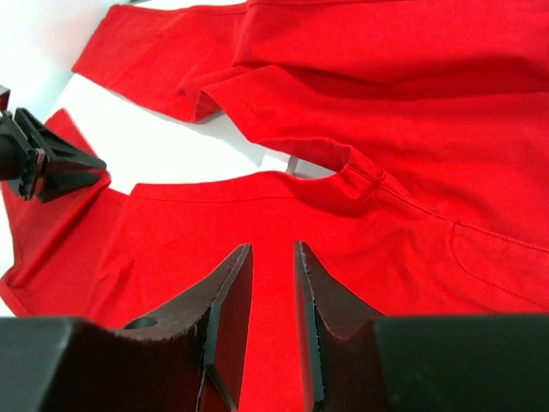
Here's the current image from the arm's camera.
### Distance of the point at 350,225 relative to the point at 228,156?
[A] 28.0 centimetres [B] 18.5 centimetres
B

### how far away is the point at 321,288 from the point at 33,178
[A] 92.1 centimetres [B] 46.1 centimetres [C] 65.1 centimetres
B

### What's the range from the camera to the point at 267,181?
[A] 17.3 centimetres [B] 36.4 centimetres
B

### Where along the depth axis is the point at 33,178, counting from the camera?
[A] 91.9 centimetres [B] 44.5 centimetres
B

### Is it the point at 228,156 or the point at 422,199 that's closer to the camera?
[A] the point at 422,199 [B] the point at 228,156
A

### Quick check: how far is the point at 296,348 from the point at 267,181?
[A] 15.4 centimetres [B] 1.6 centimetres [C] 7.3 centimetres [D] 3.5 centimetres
A

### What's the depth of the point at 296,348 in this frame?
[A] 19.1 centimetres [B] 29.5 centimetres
B

